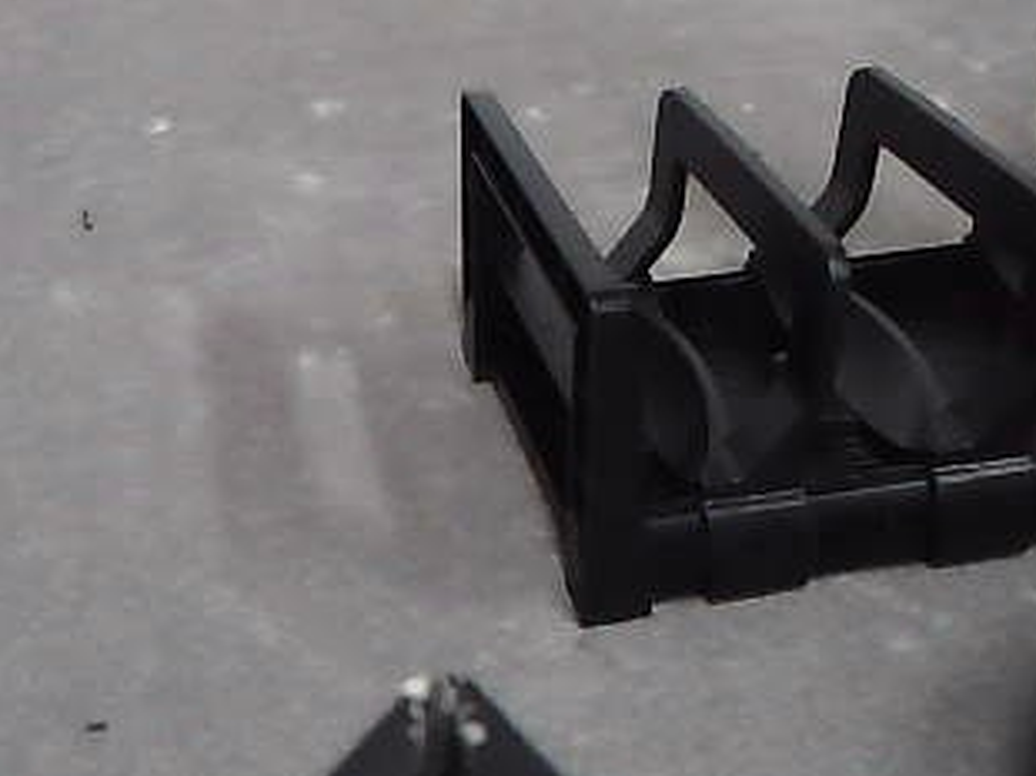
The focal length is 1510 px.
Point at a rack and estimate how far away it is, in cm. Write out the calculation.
Location: (777, 423)
Edge pixels: (931, 103), (1006, 555)
Size in pixels = √((1006 - 931)² + (555 - 103)²) = 458 px
Actual size ≈ 10.9 cm
Distance from the camera = focal length · actual size / size in pixels = 1510 · 10.9 / 458 = 35.9 cm
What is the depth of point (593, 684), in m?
0.311
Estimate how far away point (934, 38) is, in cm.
64.5
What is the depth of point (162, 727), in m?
0.302
